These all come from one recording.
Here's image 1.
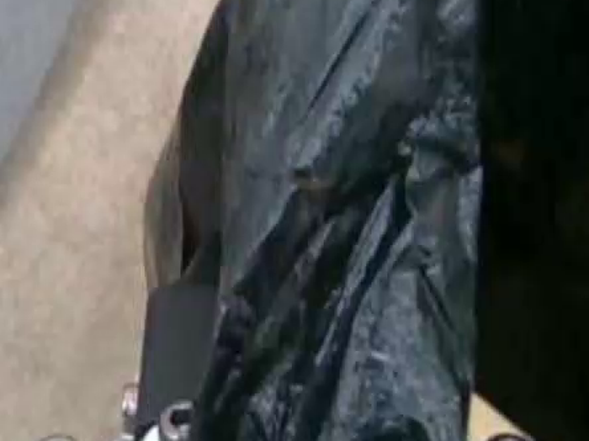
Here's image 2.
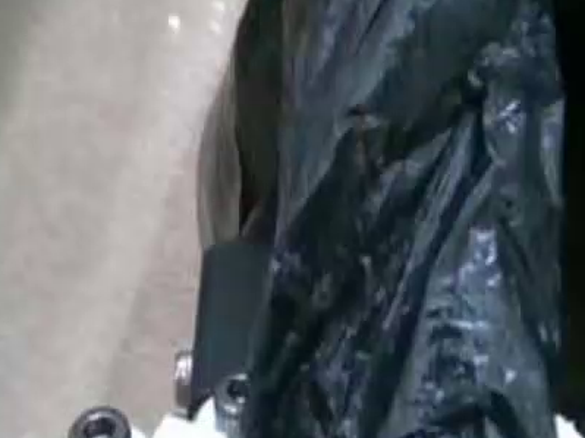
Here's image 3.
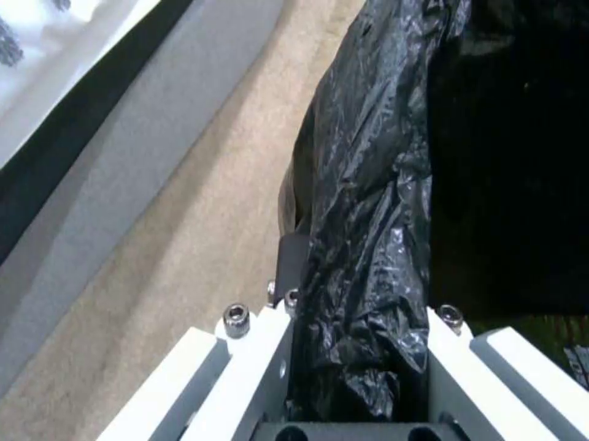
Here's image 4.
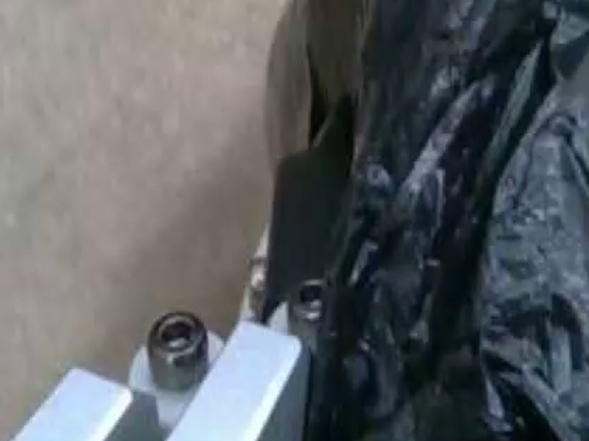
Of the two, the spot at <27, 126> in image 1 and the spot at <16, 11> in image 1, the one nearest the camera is the spot at <16, 11> in image 1.
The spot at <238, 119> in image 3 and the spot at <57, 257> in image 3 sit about 37 cm from each other.
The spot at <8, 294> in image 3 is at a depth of 38 cm.
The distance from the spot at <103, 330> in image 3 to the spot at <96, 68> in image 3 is 30 cm.
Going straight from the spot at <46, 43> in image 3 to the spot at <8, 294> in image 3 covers 29 cm.
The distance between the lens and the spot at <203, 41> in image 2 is 52 cm.
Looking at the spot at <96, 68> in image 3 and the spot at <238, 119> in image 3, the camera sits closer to the spot at <96, 68> in image 3.
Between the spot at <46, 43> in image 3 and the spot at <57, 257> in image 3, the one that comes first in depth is the spot at <46, 43> in image 3.
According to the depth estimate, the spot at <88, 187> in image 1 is 55 cm from the camera.
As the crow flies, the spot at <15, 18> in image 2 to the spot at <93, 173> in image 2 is 12 cm.
